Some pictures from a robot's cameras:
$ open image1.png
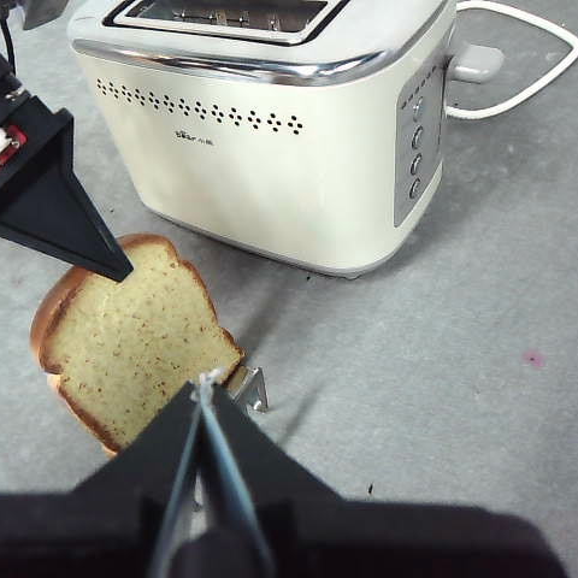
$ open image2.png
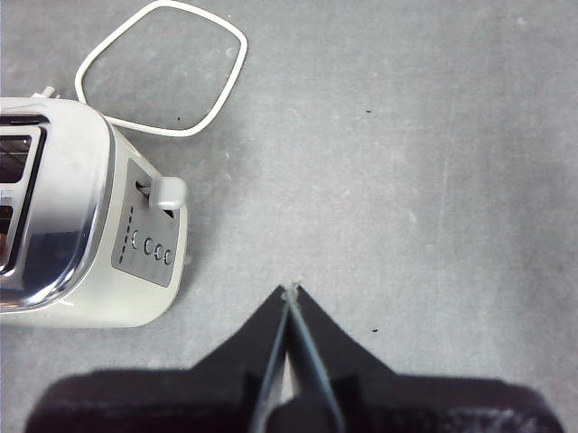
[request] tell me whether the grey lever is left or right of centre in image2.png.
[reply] left
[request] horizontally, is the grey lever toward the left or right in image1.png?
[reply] right
